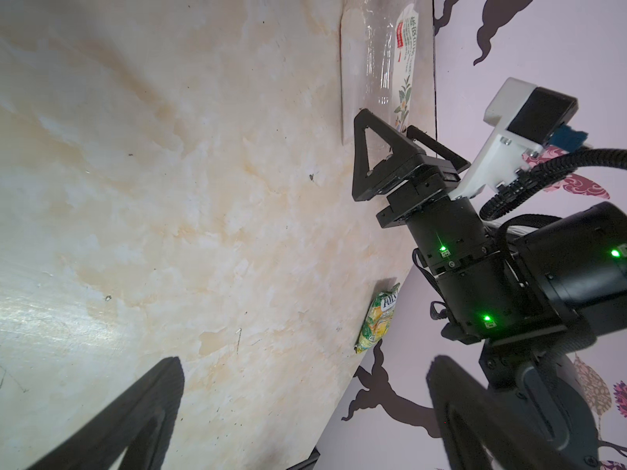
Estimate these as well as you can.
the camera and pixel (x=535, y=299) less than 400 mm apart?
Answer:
Yes
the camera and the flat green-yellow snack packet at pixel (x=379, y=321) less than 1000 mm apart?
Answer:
Yes
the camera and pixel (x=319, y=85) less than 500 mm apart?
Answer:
Yes
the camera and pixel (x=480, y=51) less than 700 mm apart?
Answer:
Yes
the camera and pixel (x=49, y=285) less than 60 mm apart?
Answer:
No
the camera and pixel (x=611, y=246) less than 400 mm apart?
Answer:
Yes
